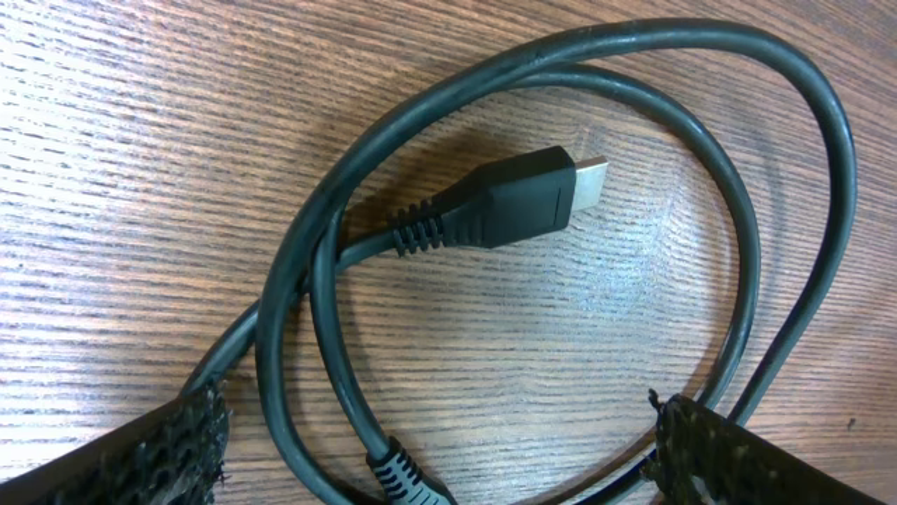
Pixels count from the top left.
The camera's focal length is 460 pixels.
**Along the gripper frame's vertical axis, how far is the coil @ (843, 183) from where the gripper points? (Unit: cm) Digits only. Use signs: + is up.**
+2.9

**How far should you strafe to line up with the coil @ (843, 183)? (Unit: cm) Digits only. Positive means right.**
+12.6

